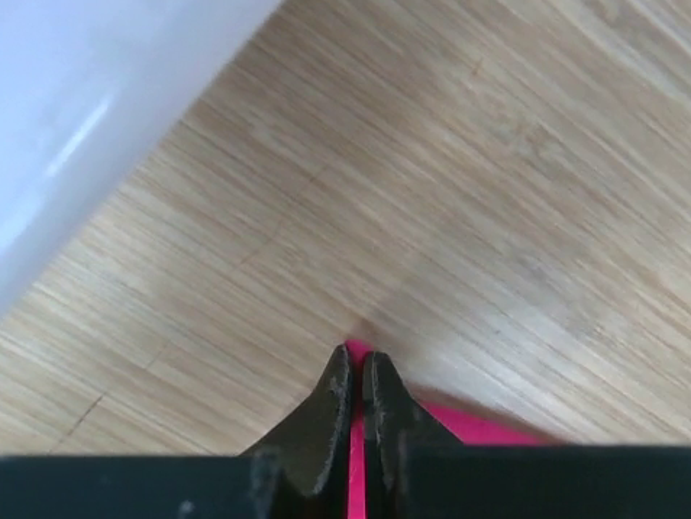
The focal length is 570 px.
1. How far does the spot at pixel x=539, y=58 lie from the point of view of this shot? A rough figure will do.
~134 millimeters
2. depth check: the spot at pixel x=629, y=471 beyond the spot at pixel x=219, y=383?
no
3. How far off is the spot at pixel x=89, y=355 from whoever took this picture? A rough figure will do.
~152 millimeters
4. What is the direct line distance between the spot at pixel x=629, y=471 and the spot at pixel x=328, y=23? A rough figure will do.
~123 millimeters
